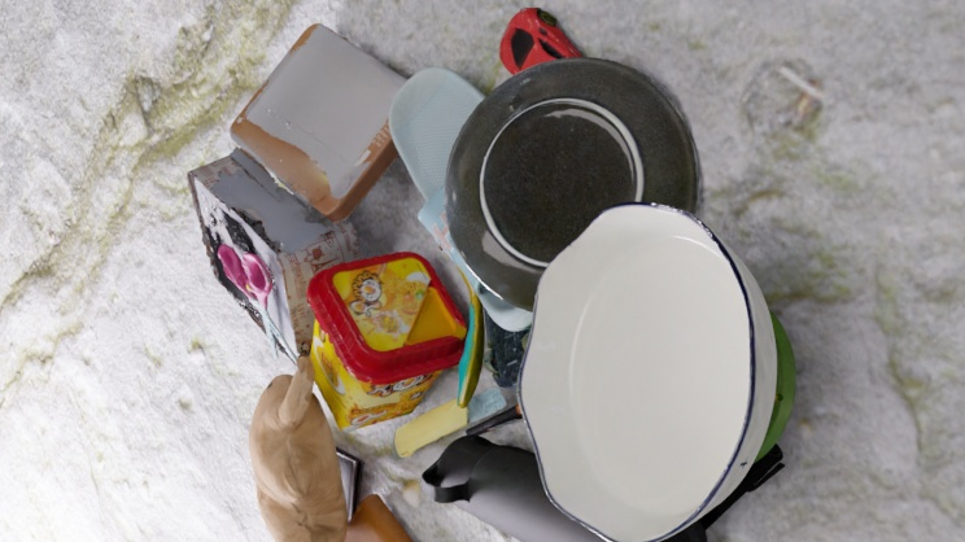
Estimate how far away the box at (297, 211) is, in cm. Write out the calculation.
Opposite edges: (367, 51), (239, 304)
Real size across the view ≈ 24.8 cm
Size in the image = sqrt((367 - 239)^2 + (304 - 51)^2) = 284 px
Focal length ≈ 1190 px
Depth = focal length * real size / size in the image = 1190 * 24.8 / 284 = 103.9 cm
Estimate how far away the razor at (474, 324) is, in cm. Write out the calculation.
Opposite edges: (464, 266), (466, 409)
Real size across the view ≈ 11.2 cm
Size in the image = sqrt((466 - 464)^2 + (409 - 266)^2) = 143 px
Depth = focal length * real size / size in the image = 1190 * 11.2 / 143 = 93.2 cm
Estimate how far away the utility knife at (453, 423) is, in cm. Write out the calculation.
Opposite edges: (394, 443), (513, 395)
Real size across the view ≈ 10.6 cm
Size in the image = sqrt((513 - 394)^2 + (443 - 395)^2) = 128 px
Depth = focal length * real size / size in the image = 1190 * 10.6 / 128 = 98.5 cm
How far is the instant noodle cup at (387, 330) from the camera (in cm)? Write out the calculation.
Opposite edges: (389, 253), (388, 420)
Real size across the view ≈ 13.9 cm
Size in the image = sqrt((389 - 388)^2 + (420 - 253)^2) = 167 px
Depth = focal length * real size / size in the image = 1190 * 13.9 / 167 = 99.0 cm
